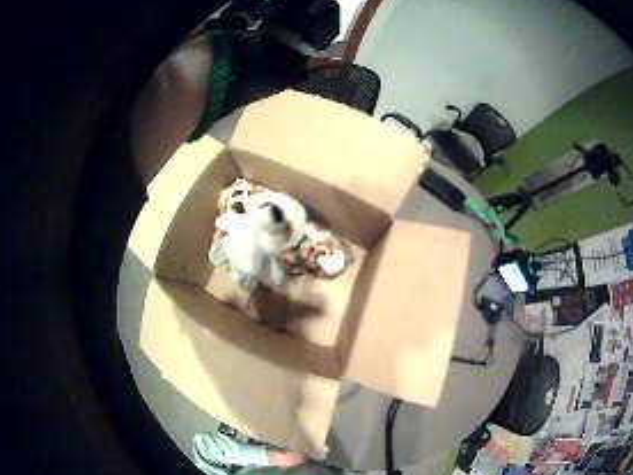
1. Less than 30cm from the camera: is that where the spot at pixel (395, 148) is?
yes
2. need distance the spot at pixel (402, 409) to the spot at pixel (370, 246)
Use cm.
35.5cm
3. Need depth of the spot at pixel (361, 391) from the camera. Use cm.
26.9cm
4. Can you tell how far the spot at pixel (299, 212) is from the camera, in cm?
31.3cm
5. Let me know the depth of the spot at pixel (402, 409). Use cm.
24.6cm
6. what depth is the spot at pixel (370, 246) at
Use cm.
34.5cm
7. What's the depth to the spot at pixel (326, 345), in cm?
30.3cm
